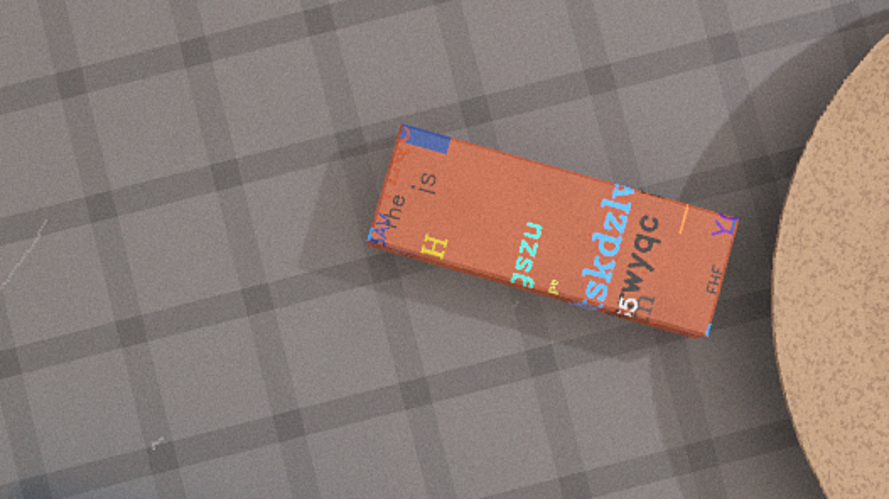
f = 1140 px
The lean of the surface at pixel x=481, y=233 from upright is 90°.
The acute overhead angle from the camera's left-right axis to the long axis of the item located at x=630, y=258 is 16°.
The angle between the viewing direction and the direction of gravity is 6°.
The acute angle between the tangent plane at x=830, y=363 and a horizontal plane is 19°.
